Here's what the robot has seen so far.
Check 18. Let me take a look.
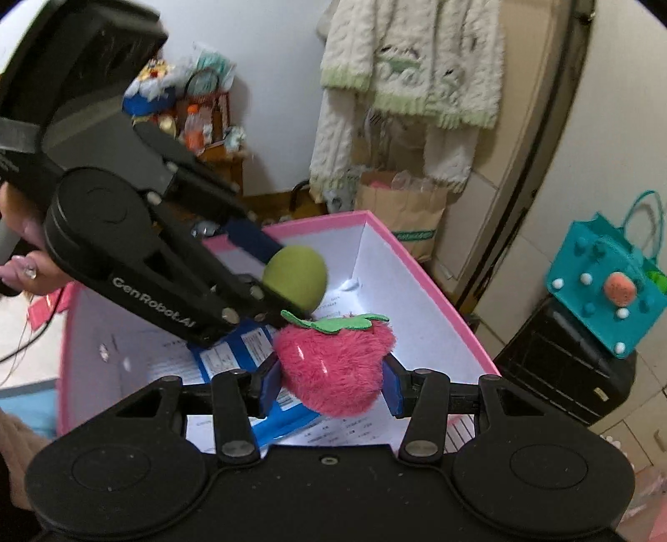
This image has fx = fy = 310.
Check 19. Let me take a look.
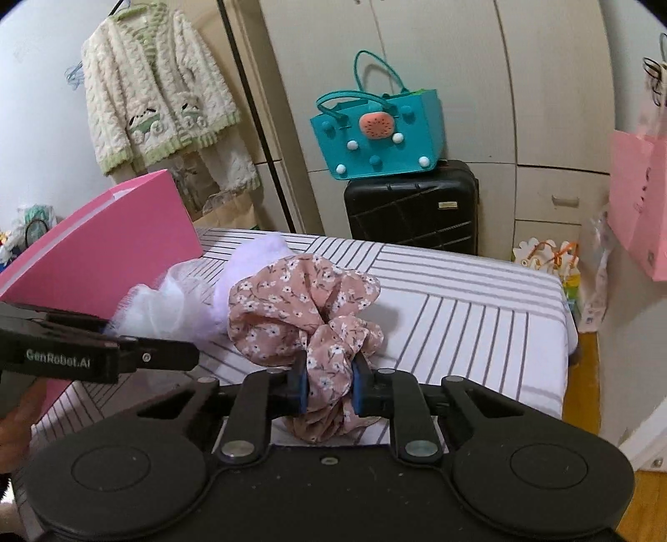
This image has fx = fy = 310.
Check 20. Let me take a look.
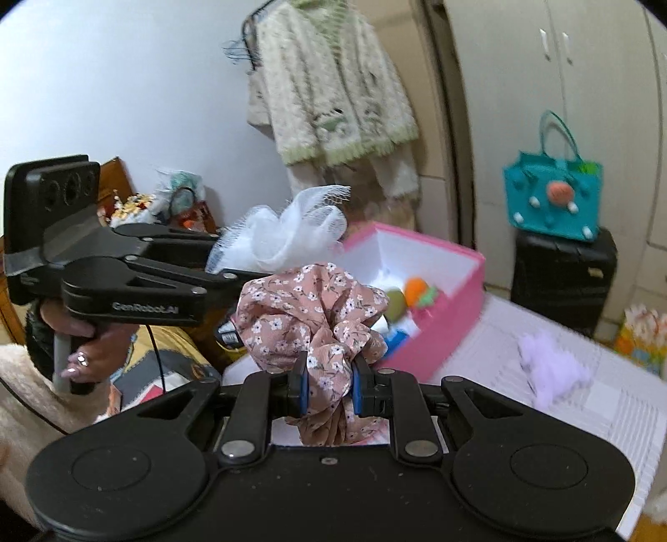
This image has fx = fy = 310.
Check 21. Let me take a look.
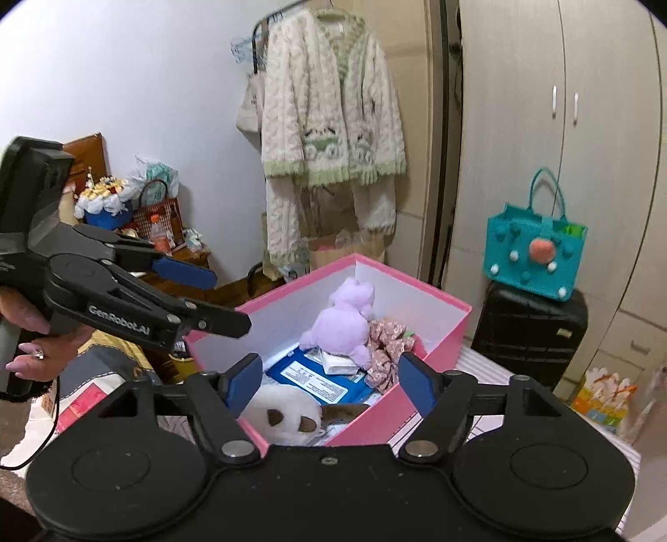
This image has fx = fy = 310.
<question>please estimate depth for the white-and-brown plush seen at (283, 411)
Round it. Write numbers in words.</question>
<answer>twenty-nine centimetres</answer>
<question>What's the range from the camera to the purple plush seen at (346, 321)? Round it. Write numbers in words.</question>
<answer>thirty-eight centimetres</answer>
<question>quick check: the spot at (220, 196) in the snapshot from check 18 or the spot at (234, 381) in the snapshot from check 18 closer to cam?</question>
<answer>the spot at (234, 381) in the snapshot from check 18</answer>
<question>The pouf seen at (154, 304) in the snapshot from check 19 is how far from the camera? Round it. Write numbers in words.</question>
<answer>eighteen centimetres</answer>
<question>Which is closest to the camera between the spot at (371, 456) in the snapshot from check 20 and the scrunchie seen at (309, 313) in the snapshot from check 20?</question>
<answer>the spot at (371, 456) in the snapshot from check 20</answer>
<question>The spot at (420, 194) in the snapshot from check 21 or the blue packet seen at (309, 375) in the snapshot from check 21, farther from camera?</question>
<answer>the spot at (420, 194) in the snapshot from check 21</answer>
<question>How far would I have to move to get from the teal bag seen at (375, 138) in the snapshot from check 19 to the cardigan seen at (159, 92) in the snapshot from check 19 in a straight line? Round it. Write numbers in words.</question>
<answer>seventy-seven centimetres</answer>
